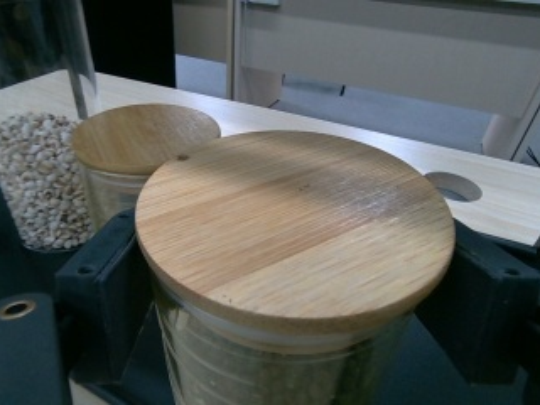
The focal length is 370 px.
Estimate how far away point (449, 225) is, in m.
0.075
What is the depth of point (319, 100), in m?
2.327
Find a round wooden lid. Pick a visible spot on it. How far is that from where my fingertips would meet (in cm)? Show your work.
Where the fingertips would meet: pixel (275, 223), depth ≈ 11.2 cm
Round wooden lid: pixel (294, 223), depth ≈ 7.4 cm
Forward = object depth − fingertip depth = 7.4 − 11.2 = -3.8 cm
Right of the fingertips ≈ 0.1 cm
Down from the fingertips ≈ -0.2 cm
Straight-line distance = √(forward² + right² + down²) = √((-3.8)² + 0.1² + (-0.2)²) = 3.8 cm
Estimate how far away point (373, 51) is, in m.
1.554
